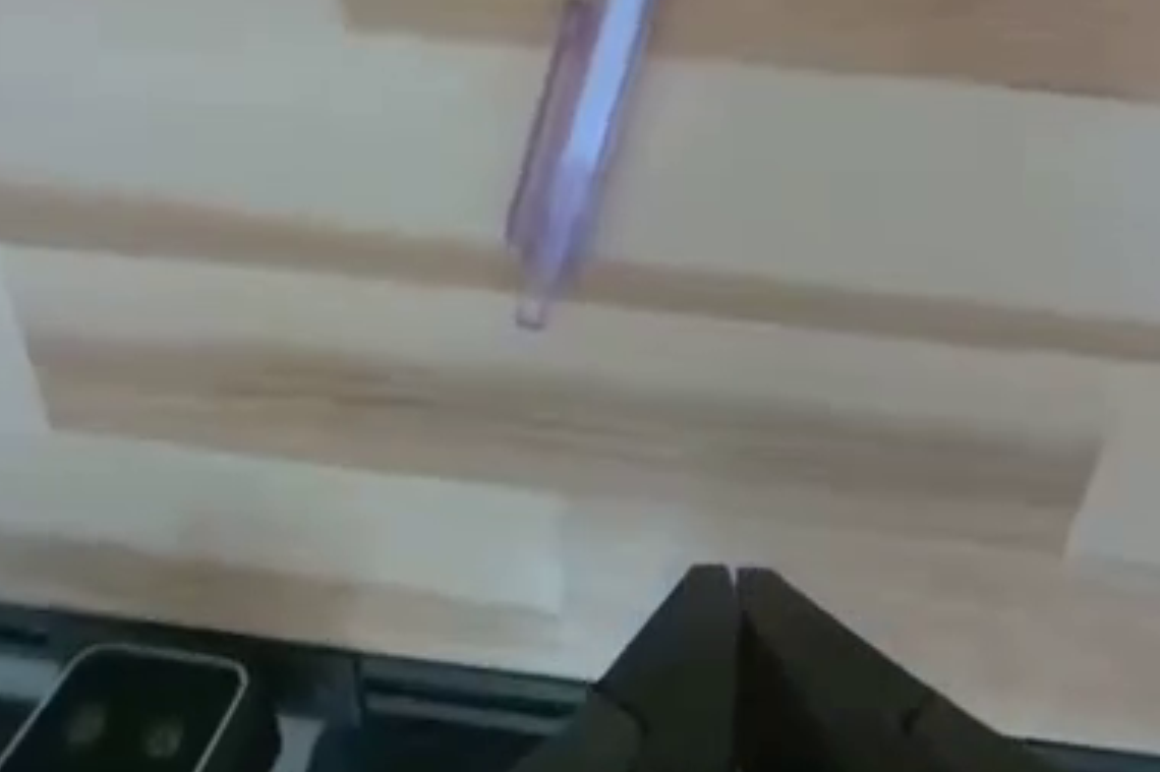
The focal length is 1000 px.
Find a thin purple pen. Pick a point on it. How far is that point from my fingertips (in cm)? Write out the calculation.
Where the fingertips would meet: at (735, 602), depth ≈ 10.9 cm
Thin purple pen: at (605, 28), depth ≈ 15.3 cm
Forward = object depth - fingertip depth = 15.3 - 10.9 = 4.4 cm
Right of the fingertips ≈ -1.6 cm
Down from the fingertips ≈ -8.1 cm
Straight-line distance = √(forward² + right² + down²) = √(4.4² + (-1.6)² + (-8.1)²) = 9.4 cm
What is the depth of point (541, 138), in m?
0.164
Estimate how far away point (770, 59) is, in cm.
15.3
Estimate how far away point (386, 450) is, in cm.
20.4
